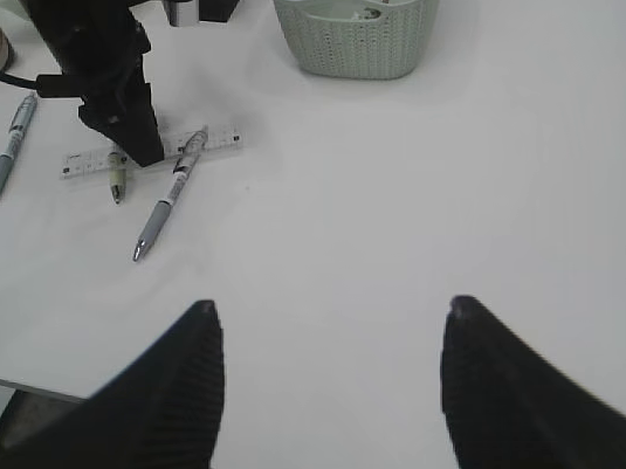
How far does the camera sit from the surface at [268, 426]? No need to be exact.
Answer:
About 38 centimeters.
farther from camera: the surface at [514, 198] or the surface at [412, 406]?
Answer:
The surface at [514, 198].
Which is farther from the spot the photo was taken from, the surface at [619, 333] or the surface at [156, 235]?
Answer:
The surface at [156, 235].
Tell me which of the surface at [321, 179] and the surface at [275, 32] is more distant from the lens.
Answer:
The surface at [275, 32].
Straight-line distance, the surface at [156, 235] to the surface at [321, 179]? No need to be exact.
Answer:
About 14 centimeters.
